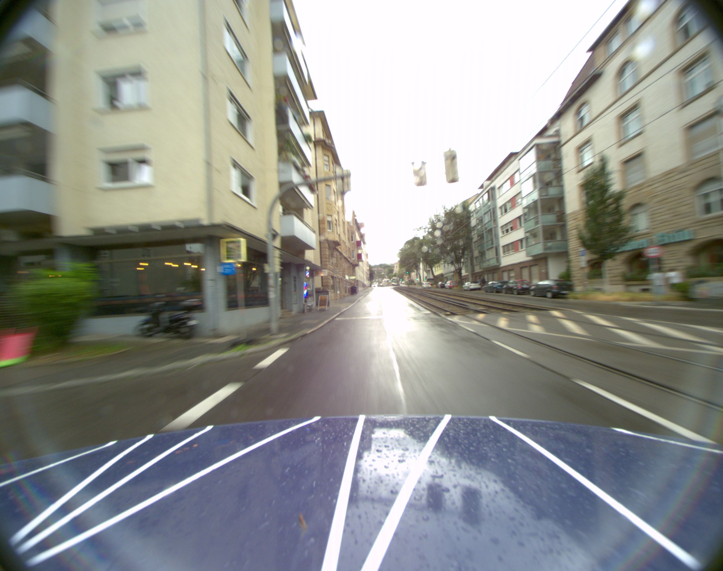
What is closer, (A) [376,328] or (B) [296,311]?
(A) [376,328]

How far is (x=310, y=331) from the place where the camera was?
10.2 m

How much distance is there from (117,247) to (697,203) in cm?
2773

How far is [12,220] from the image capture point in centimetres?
801

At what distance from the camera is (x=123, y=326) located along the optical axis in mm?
8615

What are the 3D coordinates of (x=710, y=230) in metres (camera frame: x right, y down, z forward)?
(18.39, -3.08, 13.43)

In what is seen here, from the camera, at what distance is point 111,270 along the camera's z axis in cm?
986

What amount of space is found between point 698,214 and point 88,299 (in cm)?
2684

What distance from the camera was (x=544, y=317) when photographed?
11116 mm

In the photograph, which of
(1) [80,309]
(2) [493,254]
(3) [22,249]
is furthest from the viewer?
(2) [493,254]

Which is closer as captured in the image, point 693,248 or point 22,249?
point 22,249

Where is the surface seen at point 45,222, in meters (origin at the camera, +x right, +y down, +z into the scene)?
(-10.45, -2.15, 8.35)

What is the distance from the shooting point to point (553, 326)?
897cm

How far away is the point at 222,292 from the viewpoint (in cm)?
870

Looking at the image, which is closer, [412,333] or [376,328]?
[412,333]

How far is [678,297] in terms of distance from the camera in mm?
12260

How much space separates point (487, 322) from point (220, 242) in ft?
35.1

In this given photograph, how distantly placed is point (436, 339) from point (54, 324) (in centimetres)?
951

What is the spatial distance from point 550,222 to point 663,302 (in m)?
16.0

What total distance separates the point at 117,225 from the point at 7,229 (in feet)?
12.9

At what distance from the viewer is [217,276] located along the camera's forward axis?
8.49 meters

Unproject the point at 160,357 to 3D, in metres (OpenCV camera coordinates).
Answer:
(-5.26, 1.79, 6.59)

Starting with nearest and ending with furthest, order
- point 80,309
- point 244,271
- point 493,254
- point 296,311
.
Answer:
point 80,309, point 244,271, point 296,311, point 493,254
